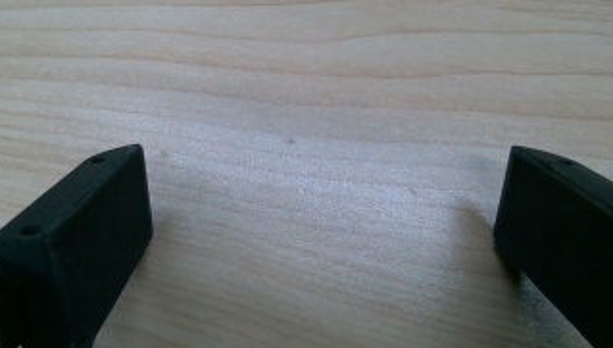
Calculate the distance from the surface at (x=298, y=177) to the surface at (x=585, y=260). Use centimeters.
6.1

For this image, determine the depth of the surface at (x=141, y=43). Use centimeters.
12.3

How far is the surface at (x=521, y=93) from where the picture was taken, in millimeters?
121

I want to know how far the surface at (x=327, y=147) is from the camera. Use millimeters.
111

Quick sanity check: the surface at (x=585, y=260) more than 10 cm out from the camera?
no

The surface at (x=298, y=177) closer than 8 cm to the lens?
no

